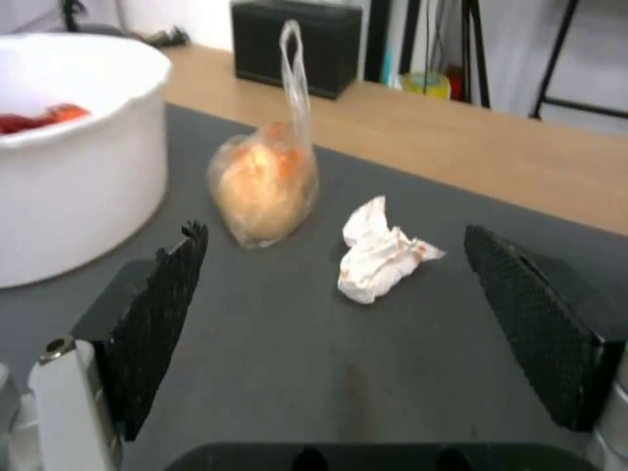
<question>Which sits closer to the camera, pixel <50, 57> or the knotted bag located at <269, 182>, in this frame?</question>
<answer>knotted bag located at <269, 182></answer>
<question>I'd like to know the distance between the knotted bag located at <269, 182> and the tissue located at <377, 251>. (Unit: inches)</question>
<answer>3.9</answer>
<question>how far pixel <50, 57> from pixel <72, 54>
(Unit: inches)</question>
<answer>0.8</answer>
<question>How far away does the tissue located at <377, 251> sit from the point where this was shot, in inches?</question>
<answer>9.8</answer>
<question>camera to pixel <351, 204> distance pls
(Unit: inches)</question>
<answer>13.5</answer>
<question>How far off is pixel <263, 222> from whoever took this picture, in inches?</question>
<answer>10.7</answer>
